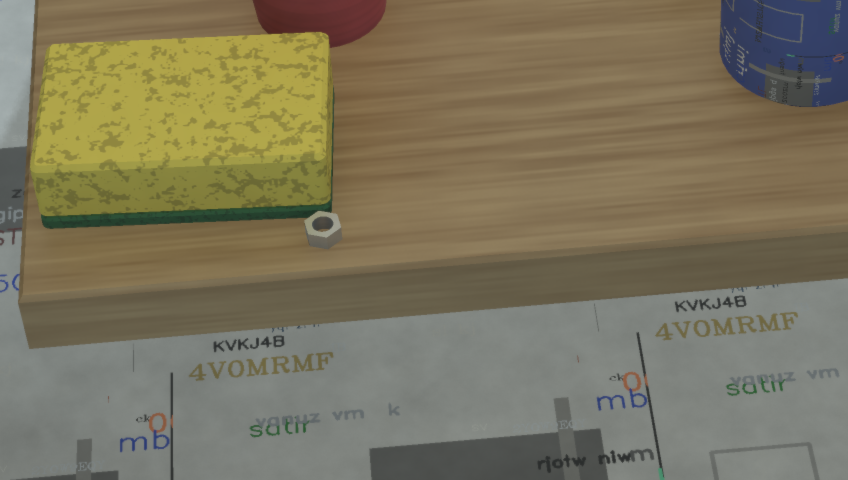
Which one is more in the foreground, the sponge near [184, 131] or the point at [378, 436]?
sponge near [184, 131]
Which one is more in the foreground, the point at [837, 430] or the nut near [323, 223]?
nut near [323, 223]
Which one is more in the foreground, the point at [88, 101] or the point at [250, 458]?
point at [88, 101]
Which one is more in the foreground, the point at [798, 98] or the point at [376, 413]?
point at [798, 98]
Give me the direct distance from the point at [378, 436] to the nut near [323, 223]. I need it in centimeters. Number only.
104.7
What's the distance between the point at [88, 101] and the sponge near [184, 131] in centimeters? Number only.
4.3
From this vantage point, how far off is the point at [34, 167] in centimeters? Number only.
95.3
